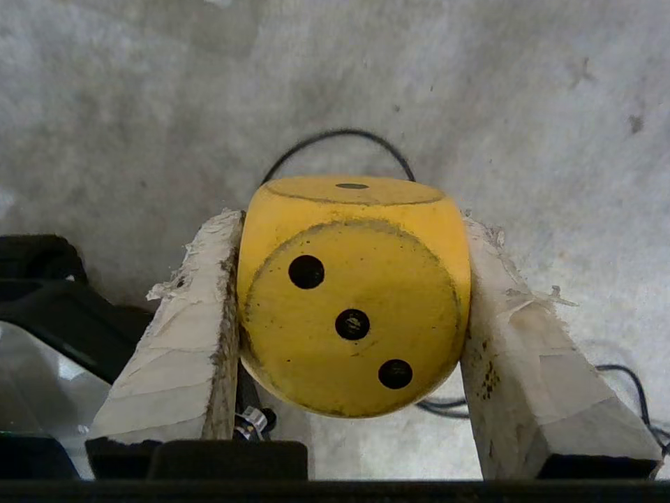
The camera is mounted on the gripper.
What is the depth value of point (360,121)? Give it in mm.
493 mm
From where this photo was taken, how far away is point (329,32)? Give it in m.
0.467 m
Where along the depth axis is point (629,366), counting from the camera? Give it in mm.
597 mm
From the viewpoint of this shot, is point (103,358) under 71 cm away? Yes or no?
yes
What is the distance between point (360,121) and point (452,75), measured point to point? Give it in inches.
4.2 in
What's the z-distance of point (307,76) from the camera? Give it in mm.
479 mm
